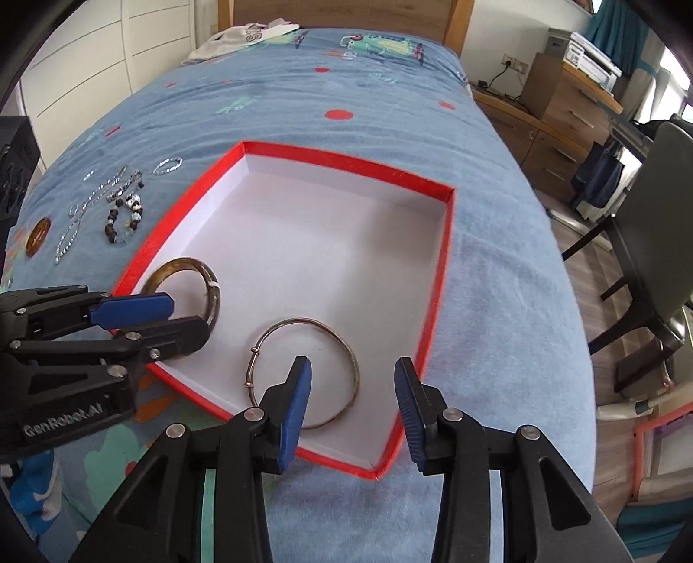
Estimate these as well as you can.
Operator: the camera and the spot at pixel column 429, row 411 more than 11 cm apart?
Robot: no
